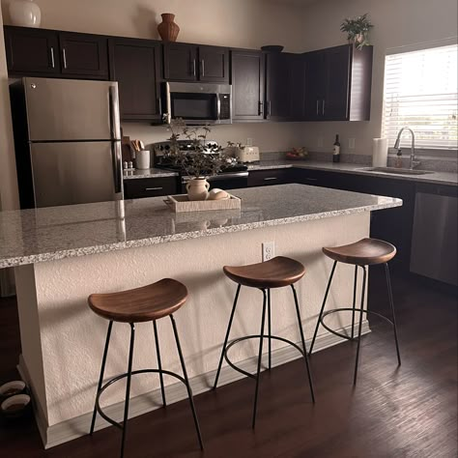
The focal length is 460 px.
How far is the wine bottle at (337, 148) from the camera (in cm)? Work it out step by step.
Edges: (336, 134), (336, 163)
Real size ≈ 32.4 cm
Apparent size = 163 - 134 = 29 px
Distance from the camera = focal length × real size / apparent size = 460 × 32.4 / 29 = 513.9 cm
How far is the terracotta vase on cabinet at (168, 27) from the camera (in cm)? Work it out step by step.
Edges: (168, 13), (168, 41)
Real size ≈ 27.4 cm
Apparent size = 41 - 13 = 28 px
Distance from the camera = focal length × real size / apparent size = 460 × 27.4 / 28 = 450.1 cm
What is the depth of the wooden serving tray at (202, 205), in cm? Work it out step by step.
Edges: (165, 203), (240, 203)
Real size ≈ 39.3 cm
Apparent size = 240 - 165 = 75 px
Distance from the camera = focal length × real size / apparent size = 460 × 39.3 / 75 = 241.0 cm
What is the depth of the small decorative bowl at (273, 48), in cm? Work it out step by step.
Edges: (260, 48), (283, 49)
Real size ≈ 25.1 cm
Apparent size = √((283 - 260)² + (49 - 48)²) = 23 px
Distance from the camera = focal length × real size / apparent size = 460 × 25.1 / 23 = 502.0 cm
